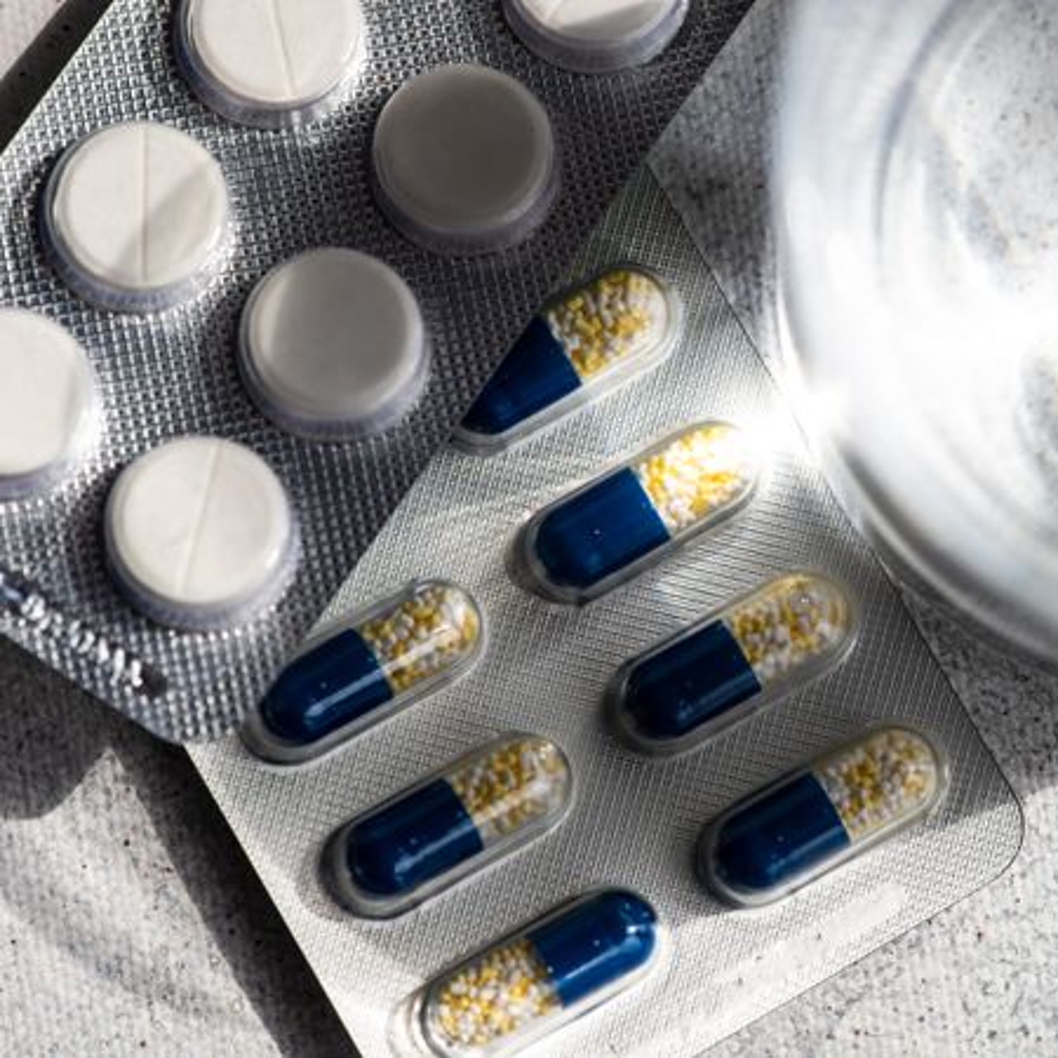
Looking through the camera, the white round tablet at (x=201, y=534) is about 18 centimetres away.
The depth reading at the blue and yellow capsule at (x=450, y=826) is 19 centimetres.
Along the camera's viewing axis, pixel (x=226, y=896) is 20 centimetres out.
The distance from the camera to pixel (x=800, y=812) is 20 centimetres.
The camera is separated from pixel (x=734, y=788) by 20 centimetres.
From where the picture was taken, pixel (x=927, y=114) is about 21 centimetres away.
